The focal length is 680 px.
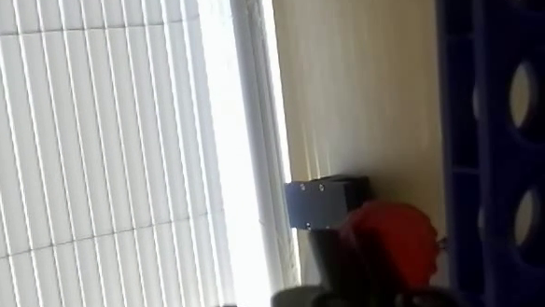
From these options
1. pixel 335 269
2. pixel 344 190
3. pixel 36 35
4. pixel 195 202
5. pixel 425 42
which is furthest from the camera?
pixel 195 202

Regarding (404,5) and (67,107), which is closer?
(404,5)

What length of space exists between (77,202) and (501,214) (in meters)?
0.574

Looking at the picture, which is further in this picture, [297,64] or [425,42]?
[297,64]

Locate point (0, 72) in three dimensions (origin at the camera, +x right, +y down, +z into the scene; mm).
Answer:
(-264, -79, 652)

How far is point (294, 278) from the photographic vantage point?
2.583 ft

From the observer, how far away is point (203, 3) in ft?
2.500

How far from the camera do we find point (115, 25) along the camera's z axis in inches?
27.96

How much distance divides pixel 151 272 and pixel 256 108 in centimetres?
21.8

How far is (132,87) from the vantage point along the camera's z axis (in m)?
0.722

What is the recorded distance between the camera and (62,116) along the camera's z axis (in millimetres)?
685

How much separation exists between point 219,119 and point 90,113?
0.490ft

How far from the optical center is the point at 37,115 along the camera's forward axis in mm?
672

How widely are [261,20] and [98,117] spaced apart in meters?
0.214

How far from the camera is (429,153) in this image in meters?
0.568

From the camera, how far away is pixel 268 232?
2.609 ft

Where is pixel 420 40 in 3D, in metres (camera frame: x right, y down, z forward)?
(0.117, -0.090, 0.561)

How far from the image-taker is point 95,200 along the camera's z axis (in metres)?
0.706

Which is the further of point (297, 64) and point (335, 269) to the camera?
point (297, 64)

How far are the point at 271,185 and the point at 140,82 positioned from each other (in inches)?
7.48

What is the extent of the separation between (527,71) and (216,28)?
1.984 ft

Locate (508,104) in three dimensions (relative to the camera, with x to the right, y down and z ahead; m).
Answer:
(0.061, -0.013, 0.184)

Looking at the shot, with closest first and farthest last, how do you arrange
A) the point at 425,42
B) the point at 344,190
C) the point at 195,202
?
the point at 425,42, the point at 344,190, the point at 195,202
